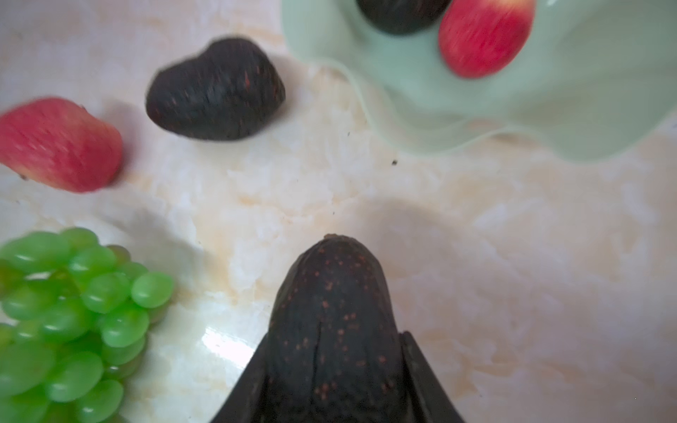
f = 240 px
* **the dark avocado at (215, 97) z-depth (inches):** 5.4
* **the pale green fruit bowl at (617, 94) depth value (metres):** 0.110
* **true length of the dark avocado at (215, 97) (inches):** 3.2
